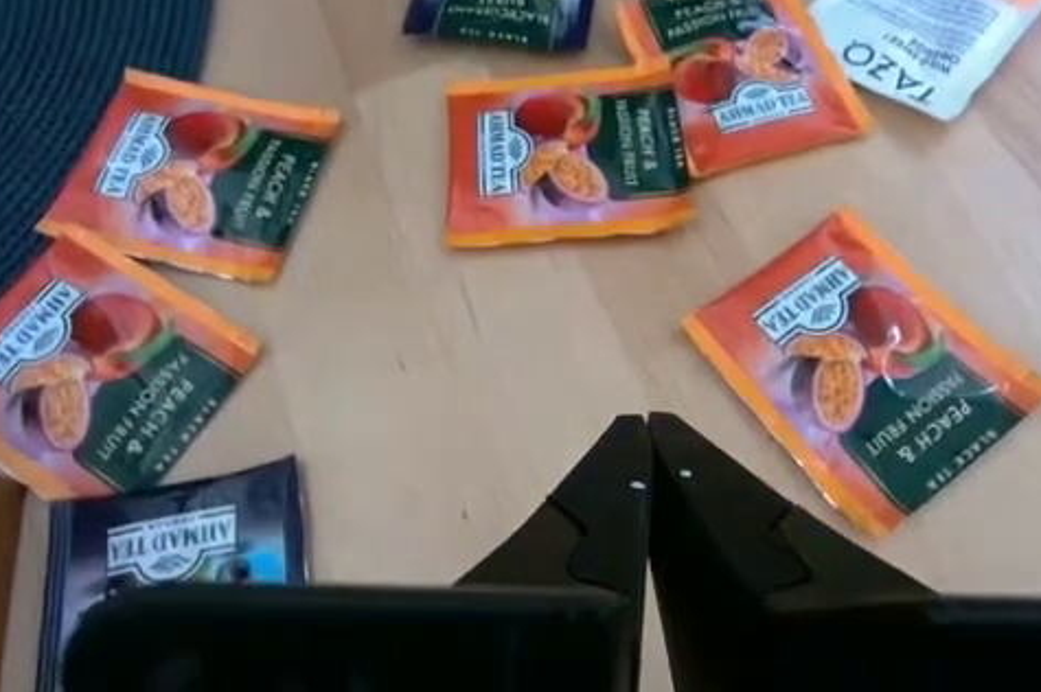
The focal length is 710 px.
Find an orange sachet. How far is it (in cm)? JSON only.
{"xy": [868, 362], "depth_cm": 19.2}
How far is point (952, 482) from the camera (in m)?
0.182
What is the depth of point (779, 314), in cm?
19.9
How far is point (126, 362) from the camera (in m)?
0.202
